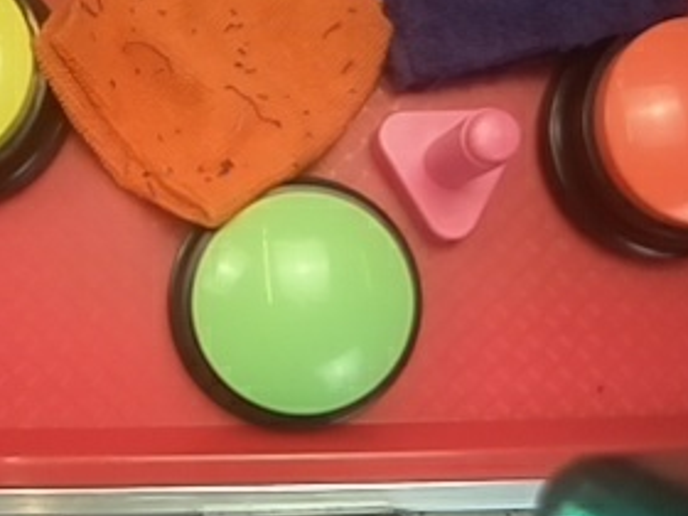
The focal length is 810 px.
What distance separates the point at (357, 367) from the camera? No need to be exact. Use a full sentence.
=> The point at (357, 367) sits 254 millimeters from the camera.
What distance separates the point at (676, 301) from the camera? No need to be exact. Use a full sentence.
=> The point at (676, 301) sits 307 millimeters from the camera.
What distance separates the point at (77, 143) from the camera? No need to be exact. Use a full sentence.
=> The point at (77, 143) sits 278 millimeters from the camera.
